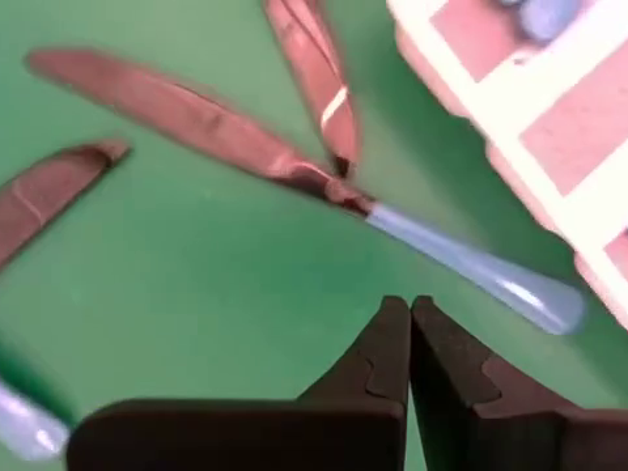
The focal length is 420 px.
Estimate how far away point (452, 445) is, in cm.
6.8
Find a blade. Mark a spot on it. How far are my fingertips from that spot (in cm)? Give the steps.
Where the fingertips would meet: pixel (406, 309), depth ≈ 10.9 cm
Blade: pixel (296, 20), depth ≈ 15.8 cm
Ahead = object depth - fingertip depth = 15.8 - 10.9 = 4.9 cm
Right of the fingertips ≈ -3.7 cm
Down from the fingertips ≈ -10.0 cm
Total distance = √(ahead² + right² + down²) = √(4.9² + (-3.7)² + (-10.0)²) = 11.7 cm
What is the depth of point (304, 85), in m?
0.161
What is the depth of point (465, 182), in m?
0.172
